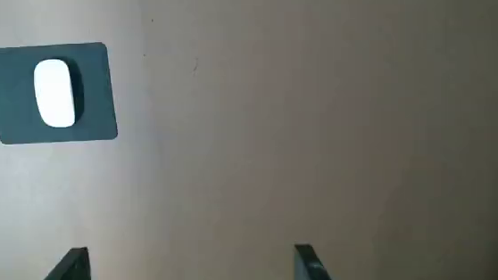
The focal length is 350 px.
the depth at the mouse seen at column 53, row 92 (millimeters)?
564 millimeters.
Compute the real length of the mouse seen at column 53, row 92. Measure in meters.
My estimate is 0.113 meters.
